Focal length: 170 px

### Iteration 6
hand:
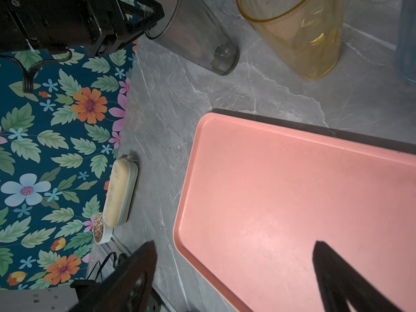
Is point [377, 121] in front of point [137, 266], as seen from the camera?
No.
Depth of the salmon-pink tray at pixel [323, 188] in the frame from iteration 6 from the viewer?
0.208 metres.

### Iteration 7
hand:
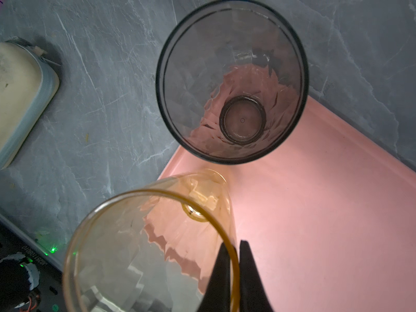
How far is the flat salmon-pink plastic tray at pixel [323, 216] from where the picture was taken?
0.208 metres.
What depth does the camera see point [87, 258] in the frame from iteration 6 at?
0.704 metres.
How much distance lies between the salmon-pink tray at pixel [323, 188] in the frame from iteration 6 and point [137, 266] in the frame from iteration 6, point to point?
0.215 metres.
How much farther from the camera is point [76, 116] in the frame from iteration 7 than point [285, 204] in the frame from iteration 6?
0.047 metres.
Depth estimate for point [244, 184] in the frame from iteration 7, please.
0.229 metres.
